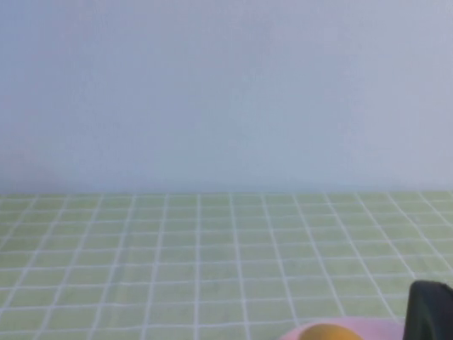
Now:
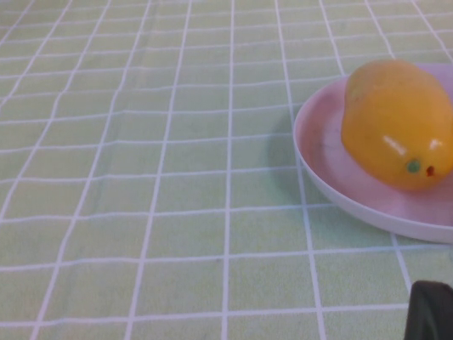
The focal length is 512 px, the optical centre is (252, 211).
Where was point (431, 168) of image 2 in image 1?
out of view
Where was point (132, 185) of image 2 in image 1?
out of view
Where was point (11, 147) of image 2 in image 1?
out of view
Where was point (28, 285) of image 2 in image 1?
out of view
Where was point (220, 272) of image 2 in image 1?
out of view
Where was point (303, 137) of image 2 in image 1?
out of view
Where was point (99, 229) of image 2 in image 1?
out of view
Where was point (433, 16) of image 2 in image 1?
[369, 259]
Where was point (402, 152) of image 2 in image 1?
out of view
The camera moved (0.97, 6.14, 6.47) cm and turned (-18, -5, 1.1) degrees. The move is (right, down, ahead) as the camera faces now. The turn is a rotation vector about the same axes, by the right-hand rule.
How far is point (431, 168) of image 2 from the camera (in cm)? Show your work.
In image 1: out of view, so can't triangulate
Depth ≈ 28.3 cm
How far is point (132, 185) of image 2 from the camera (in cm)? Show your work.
In image 1: out of view, so can't triangulate
Depth ≈ 35.3 cm
